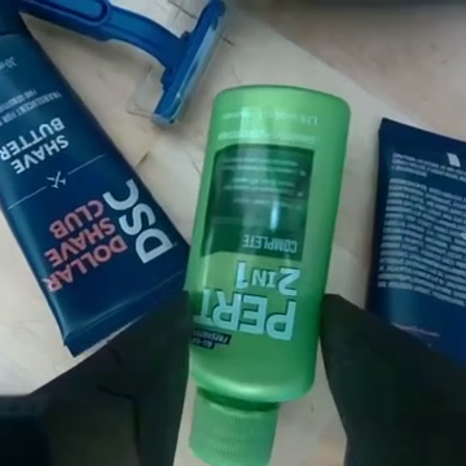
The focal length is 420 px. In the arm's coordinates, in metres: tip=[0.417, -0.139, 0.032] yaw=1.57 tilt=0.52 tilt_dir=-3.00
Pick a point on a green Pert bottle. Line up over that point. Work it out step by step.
Green Pert bottle: pixel (259, 246)
Where the gripper would land: (255, 310)
Offset right in the picture ≈ 0.001 m
Offset up in the picture ≈ 0.015 m
Picture right, in the arm's axes = (cos(yaw), sin(yaw)) = (cos(1.57), sin(1.57)) = (0.001, 1.000)
Picture up, in the arm's axes = (-sin(yaw), cos(yaw)) = (-1.000, 0.001)
Move = offset right × picture right + offset up × picture up = 0.001 × (0.001, 1.000) + 0.015 × (-1.000, 0.001) = (-0.015, 0.001) m
Target = tip + move = (0.417, -0.139) + (-0.015, 0.001) = (0.402, -0.138) m
Length of the move = √((-0.015)² + 0.001²) = 0.015 m
Lined up before the move (within 0.02 m)? 0.015 < 0.02, so yes
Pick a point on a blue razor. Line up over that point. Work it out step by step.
Blue razor: pixel (175, 45)
Where the gripper would land: (255, 310)
Offset right in the picture ≈ -0.021 m
Offset up in the picture ≈ 0.075 m
Picture right, in the arm's axes = (cos(yaw), sin(yaw)) = (cos(1.57), sin(1.57)) = (0.001, 1.000)
Picture up, in the arm's axes = (-sin(yaw), cos(yaw)) = (-1.000, 0.001)
Move = offset right × picture right + offset up × picture up = -0.021 × (0.001, 1.000) + 0.075 × (-1.000, 0.001) = (-0.075, -0.021) m
Target = tip + move = (0.417, -0.139) + (-0.075, -0.021) = (0.342, -0.160) m
Length of the move = √((-0.075)² + (-0.021)²) = 0.078 m
Lined up before the move (within 0.02 m)? 0.078 ≥ 0.02, so no
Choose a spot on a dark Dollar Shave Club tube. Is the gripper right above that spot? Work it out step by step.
Dark Dollar Shave Club tube: pixel (45, 168)
Where the gripper would land: (255, 310)
Offset right in the picture ≈ -0.053 m
Offset up in the picture ≈ 0.037 m
Picture right, in the arm's axes = (cos(yaw), sin(yaw)) = (cos(1.57), sin(1.57)) = (0.001, 1.000)
Picture up, in the arm's axes = (-sin(yaw), cos(yaw)) = (-1.000, 0.001)
Move = offset right × picture right + offset up × picture up = -0.053 × (0.001, 1.000) + 0.037 × (-1.000, 0.001) = (-0.037, -0.053) m
Target = tip + move = (0.417, -0.139) + (-0.037, -0.053) = (0.380, -0.192) m
Length of the move = √((-0.037)² + (-0.053)²) = 0.065 m
Lined up (within 0.02 m)? 0.065 ≥ 0.02, so no
